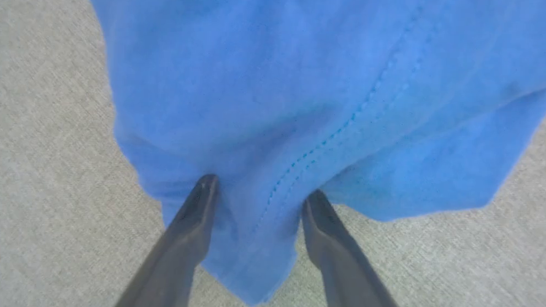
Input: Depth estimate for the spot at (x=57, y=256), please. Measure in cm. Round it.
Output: 12 cm
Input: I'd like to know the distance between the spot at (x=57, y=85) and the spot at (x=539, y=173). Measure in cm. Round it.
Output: 24 cm
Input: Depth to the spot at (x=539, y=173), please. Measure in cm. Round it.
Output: 14 cm
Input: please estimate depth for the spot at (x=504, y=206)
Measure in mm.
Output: 133 mm
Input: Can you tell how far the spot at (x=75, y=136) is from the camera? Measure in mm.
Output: 127 mm
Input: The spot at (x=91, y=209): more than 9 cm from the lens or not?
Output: yes
